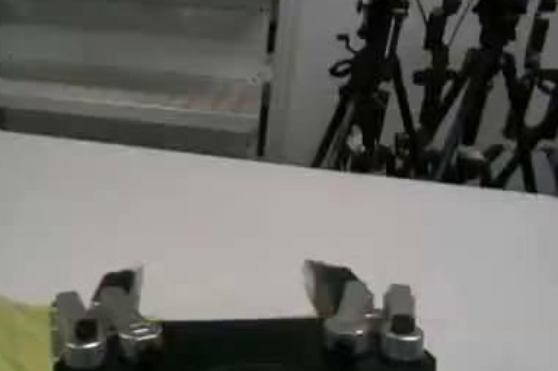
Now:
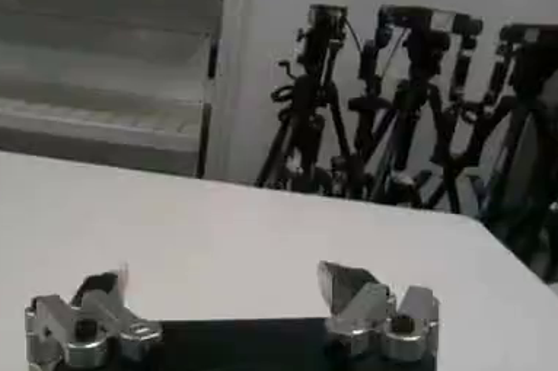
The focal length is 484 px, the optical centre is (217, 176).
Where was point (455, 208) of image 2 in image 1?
[529, 185]
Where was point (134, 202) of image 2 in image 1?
[203, 187]
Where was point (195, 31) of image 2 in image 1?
[250, 7]
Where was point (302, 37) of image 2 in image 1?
[362, 8]
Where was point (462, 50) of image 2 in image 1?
[540, 12]
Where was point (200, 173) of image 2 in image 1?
[259, 153]
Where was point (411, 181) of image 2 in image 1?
[481, 156]
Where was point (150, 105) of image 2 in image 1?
[205, 85]
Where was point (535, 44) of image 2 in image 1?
out of view
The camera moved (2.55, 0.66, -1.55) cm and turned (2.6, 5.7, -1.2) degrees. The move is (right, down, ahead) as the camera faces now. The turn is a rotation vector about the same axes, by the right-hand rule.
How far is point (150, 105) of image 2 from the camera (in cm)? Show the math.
Match in image 1: (205, 85)
Lens distortion: small
With the camera's turn undone = (205, 85) rotated by (-2.6, -5.7, 1.2) degrees = (158, 106)
Shift in x = 158 - 150 = 8 px, too small to triangulate
Depth by eye ≈ 138.0 cm
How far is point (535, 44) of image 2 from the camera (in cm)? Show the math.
Match in image 1: out of view, so can't triangulate
Depth by eye ≈ 113.0 cm
